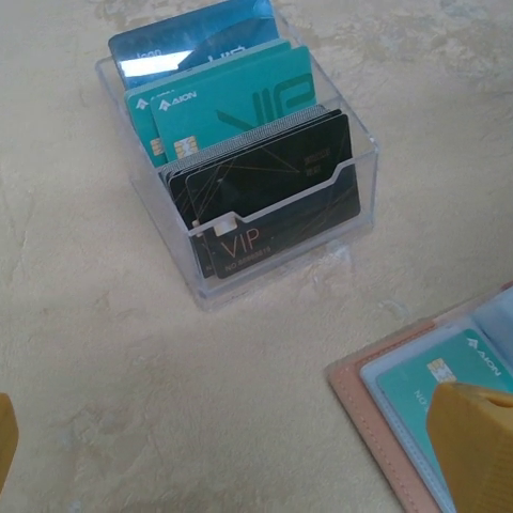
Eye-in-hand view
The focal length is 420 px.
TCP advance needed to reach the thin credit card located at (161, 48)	0.155 metres
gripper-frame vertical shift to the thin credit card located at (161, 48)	0.073 metres up
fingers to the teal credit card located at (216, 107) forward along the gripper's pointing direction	0.139 metres
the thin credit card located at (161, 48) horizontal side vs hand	Left
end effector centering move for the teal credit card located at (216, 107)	0.001 metres to the left / 0.048 metres up
